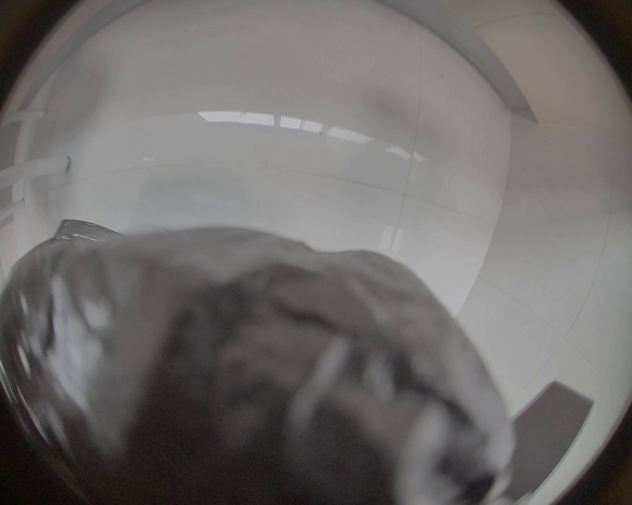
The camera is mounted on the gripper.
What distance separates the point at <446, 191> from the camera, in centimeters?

32.6 cm

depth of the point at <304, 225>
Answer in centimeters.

28.8 cm

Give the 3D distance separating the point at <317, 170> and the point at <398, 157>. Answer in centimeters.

15.9 cm

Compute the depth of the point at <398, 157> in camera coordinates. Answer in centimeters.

27.4 cm

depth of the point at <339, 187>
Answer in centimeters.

27.5 cm

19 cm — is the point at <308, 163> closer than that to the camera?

no

